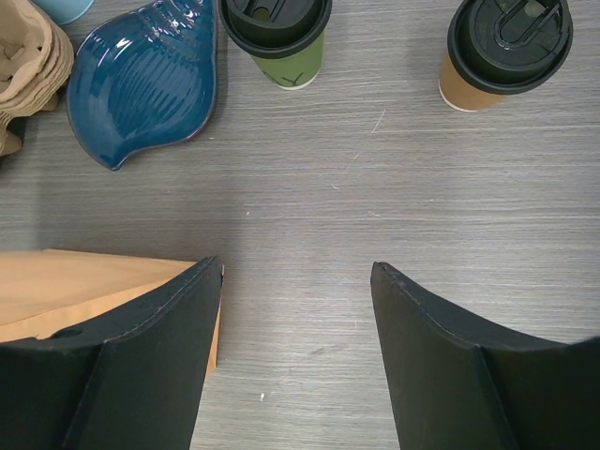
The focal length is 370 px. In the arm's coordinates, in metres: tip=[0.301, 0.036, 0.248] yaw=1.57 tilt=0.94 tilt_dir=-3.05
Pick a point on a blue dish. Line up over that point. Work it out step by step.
Blue dish: at (142, 88)
Spot straight below the gripper: (325, 256)
Gap right in the picture ≈ -0.195 m
Gap up in the picture ≈ 0.178 m
Picture right, in the arm's axes = (cos(yaw), sin(yaw)) = (cos(1.57), sin(1.57)) = (0.001, 1.000)
Picture up, in the arm's axes = (-sin(yaw), cos(yaw)) = (-1.000, 0.001)
Move = gap right × picture right + gap up × picture up = -0.195 × (0.001, 1.000) + 0.178 × (-1.000, 0.001) = (-0.178, -0.195) m
New position = tip + move = (0.301, 0.036) + (-0.178, -0.195) = (0.123, -0.159) m
Length of the move = √((-0.178)² + (-0.195)²) = 0.264 m
Lined up to begin with (within 0.02 m)? 0.264 ≥ 0.02, so no
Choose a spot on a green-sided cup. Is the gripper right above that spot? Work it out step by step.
Green-sided cup: at (279, 32)
Spot straight below the gripper: (325, 256)
Gap right in the picture ≈ -0.028 m
Gap up in the picture ≈ 0.168 m
Picture right, in the arm's axes = (cos(yaw), sin(yaw)) = (cos(1.57), sin(1.57)) = (0.001, 1.000)
Picture up, in the arm's axes = (-sin(yaw), cos(yaw)) = (-1.000, 0.001)
Move = gap right × picture right + gap up × picture up = -0.028 × (0.001, 1.000) + 0.168 × (-1.000, 0.001) = (-0.168, -0.028) m
New position = tip + move = (0.301, 0.036) + (-0.168, -0.028) = (0.133, 0.008) m
Length of the move = √((-0.168)² + (-0.028)²) = 0.170 m
Lined up (within 0.02 m)? 0.170 ≥ 0.02, so no
